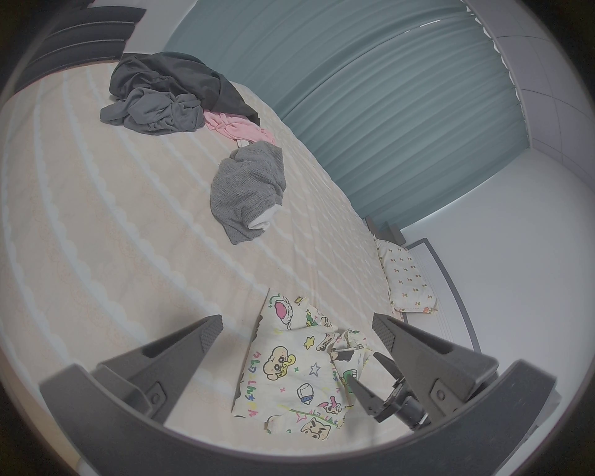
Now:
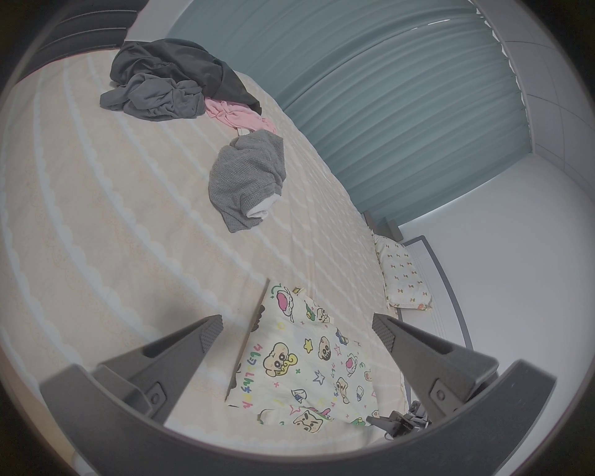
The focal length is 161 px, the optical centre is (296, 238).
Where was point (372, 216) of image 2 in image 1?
[374, 221]
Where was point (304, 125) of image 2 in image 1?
[303, 133]
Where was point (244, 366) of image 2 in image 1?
[247, 375]
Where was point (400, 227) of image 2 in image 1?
[402, 230]
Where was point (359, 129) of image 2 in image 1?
[357, 135]
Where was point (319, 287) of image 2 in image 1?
[322, 296]
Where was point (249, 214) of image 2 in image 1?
[251, 225]
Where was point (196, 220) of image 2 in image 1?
[199, 233]
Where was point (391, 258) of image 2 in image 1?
[395, 263]
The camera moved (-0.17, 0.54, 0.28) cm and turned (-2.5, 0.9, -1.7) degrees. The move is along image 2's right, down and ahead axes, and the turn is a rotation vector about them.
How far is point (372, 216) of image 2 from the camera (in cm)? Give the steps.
Same point in image 1: (374, 221)
Lens distortion: small
Corrected for the turn = (374, 221) rotated by (2.5, -0.9, 1.7) degrees = (372, 216)
Shift in x = 372 − 372 = 0 px, too small to triangulate
Estimated depth ≈ 172.9 cm
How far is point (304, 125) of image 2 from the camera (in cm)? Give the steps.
Same point in image 1: (303, 133)
Lens distortion: too large to triangulate
Estimated depth ≈ 121.8 cm
